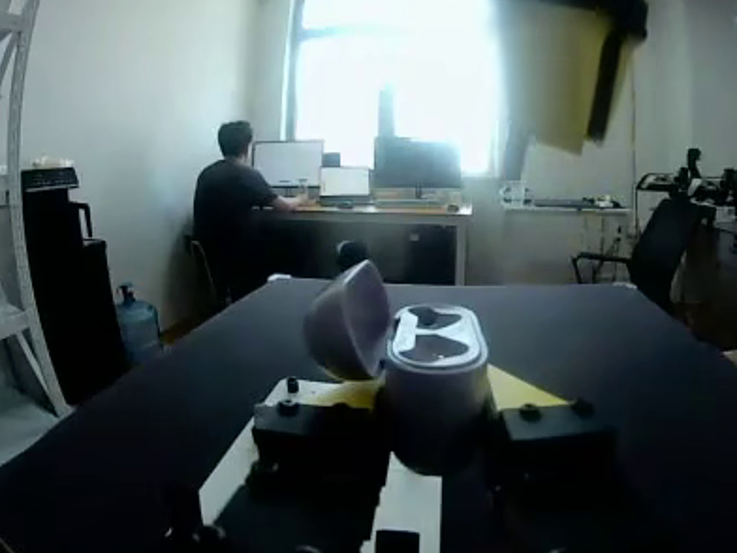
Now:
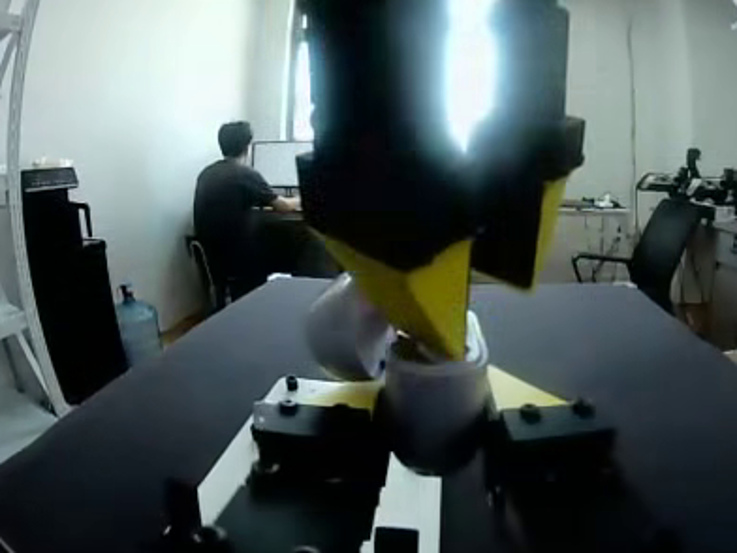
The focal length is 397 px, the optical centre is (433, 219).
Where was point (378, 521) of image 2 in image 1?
[379, 523]
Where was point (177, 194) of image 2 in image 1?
[177, 194]
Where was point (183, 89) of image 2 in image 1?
[183, 89]
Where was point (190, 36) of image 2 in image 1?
[191, 36]
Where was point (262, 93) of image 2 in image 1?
[263, 93]
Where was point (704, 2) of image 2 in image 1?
[704, 2]
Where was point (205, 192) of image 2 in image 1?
[205, 192]
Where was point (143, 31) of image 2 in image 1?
[144, 31]
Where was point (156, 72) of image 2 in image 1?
[157, 72]
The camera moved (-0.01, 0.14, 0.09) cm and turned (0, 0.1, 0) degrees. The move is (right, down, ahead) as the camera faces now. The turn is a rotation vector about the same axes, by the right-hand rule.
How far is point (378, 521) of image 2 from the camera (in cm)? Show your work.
Same point in image 1: (379, 523)
Lens distortion: too large to triangulate
Depth by eye ≈ 18.1 cm
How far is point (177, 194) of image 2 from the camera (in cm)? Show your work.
Same point in image 1: (177, 194)
Lens distortion: too large to triangulate
Depth by eye ≈ 210.8 cm
